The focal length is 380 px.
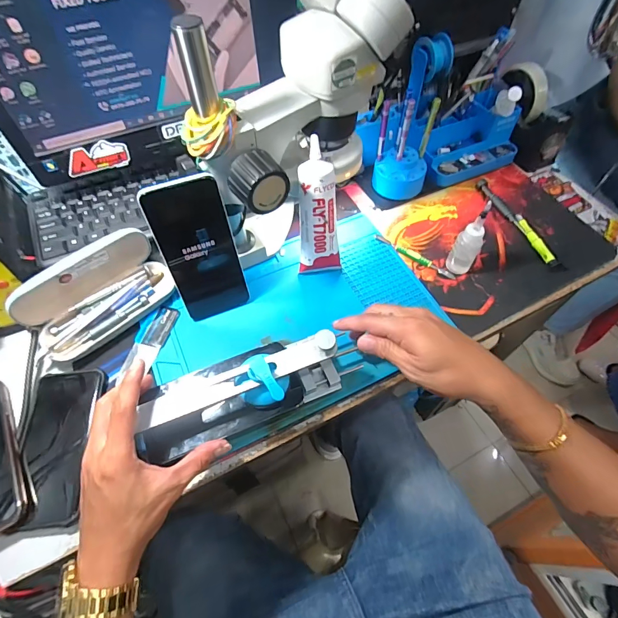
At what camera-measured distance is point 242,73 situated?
1.483 feet

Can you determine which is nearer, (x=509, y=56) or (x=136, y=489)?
(x=136, y=489)

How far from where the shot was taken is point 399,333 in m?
0.352

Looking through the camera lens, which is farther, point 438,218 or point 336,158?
point 438,218

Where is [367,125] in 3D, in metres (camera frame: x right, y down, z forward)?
(0.086, -0.271, 0.557)

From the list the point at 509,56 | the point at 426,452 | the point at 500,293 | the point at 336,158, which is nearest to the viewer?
the point at 336,158

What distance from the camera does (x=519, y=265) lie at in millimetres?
506

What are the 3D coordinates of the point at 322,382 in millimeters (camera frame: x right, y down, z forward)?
(15, 79, 405)

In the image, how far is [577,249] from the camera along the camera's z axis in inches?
20.31

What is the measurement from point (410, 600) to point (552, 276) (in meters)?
0.431

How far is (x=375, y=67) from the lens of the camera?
0.366 metres

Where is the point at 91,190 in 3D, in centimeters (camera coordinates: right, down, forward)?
(-28.7, -15.6, 49.8)

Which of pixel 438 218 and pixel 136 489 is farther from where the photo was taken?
pixel 438 218

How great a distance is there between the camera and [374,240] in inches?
20.75

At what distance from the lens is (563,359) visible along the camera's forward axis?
115.3 cm

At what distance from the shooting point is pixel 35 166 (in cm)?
42.5

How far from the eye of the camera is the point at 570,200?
0.565 metres

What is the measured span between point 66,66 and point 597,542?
2.180ft

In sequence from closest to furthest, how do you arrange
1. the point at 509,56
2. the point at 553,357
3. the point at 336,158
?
the point at 336,158 → the point at 509,56 → the point at 553,357

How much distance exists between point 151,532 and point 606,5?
76.4 centimetres

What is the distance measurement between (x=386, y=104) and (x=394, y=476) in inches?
19.69

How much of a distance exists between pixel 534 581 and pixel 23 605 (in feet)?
2.591

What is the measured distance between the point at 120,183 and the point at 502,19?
0.587 metres
